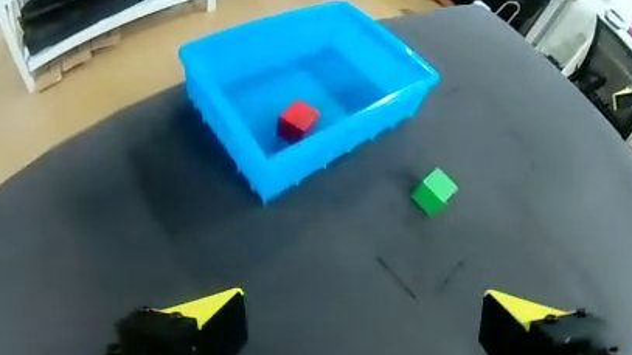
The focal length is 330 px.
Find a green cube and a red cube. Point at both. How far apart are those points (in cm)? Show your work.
Green cube: pixel (434, 189), depth ≈ 31.1 cm
Red cube: pixel (298, 121), depth ≈ 30.5 cm
Gap across the image ≈ 14.5 cm
Depth gap = 31.1 − 30.5 = 0.6 cm
Straight-line distance = √(gap across the image² + depth gap²) = √(14.5² + 0.6²) = 14.5 cm
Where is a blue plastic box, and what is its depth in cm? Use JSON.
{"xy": [258, 90], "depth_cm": 34.6}
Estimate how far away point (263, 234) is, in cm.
26.8
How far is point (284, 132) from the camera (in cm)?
31.6
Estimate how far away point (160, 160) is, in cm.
27.5
